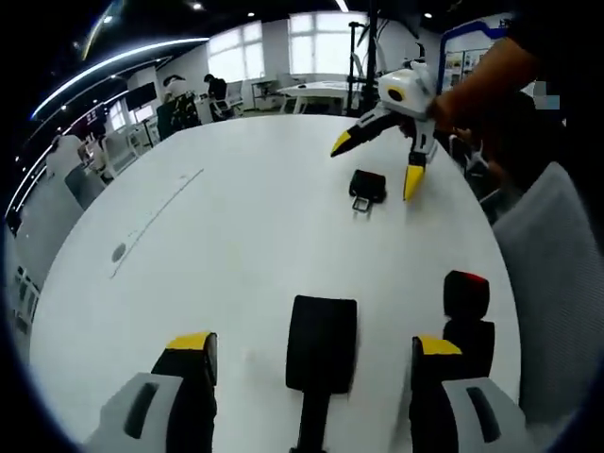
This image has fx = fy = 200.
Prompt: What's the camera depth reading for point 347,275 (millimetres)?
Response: 197 millimeters

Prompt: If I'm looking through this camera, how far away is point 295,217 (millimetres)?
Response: 256 millimeters

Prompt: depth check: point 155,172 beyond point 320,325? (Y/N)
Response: Y

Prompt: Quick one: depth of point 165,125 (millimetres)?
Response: 1821 millimeters

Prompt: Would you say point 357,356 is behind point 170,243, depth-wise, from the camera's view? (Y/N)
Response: N

